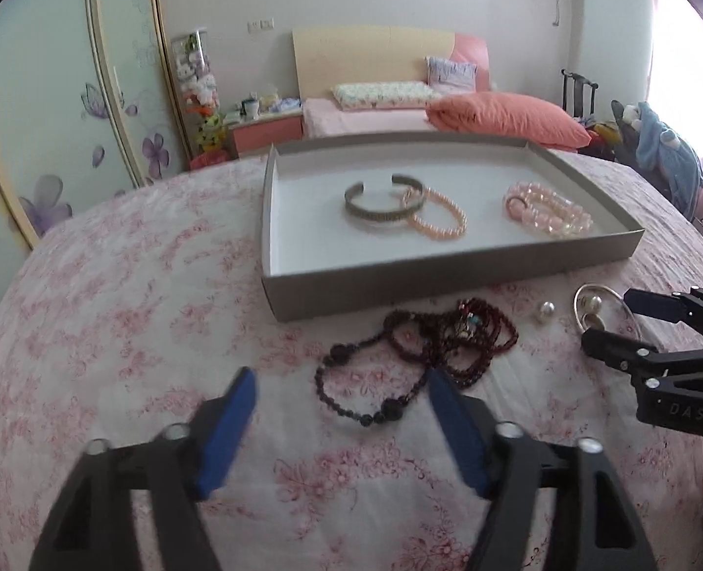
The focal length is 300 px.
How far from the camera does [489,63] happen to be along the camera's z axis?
170.5 cm

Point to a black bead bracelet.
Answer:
(360,384)

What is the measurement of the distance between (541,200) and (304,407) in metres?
0.27

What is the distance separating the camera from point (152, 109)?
4.099 feet

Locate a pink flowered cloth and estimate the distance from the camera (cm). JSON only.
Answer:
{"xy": [149, 320], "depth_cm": 16.6}

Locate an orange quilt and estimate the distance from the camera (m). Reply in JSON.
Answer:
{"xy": [507, 119], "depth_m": 0.958}

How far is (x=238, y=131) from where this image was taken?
158.6cm

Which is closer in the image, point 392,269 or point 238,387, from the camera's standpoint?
point 238,387

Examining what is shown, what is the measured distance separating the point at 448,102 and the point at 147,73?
1.67 meters

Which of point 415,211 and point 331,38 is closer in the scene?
point 415,211

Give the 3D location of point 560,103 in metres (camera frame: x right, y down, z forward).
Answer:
(2.105, -1.851, 2.054)

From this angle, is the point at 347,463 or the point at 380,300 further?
the point at 380,300

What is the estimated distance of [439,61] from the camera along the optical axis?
5.300ft

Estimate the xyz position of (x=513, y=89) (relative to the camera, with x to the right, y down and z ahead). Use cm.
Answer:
(143.6, -174.3, 195.6)

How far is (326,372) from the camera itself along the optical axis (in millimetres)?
142

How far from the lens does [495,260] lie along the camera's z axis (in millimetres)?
157

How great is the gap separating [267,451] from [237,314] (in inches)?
3.29

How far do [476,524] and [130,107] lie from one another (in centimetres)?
176.9

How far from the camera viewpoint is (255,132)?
161.5cm

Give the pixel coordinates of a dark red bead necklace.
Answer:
[467,335]

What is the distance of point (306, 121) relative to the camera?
5.113 feet
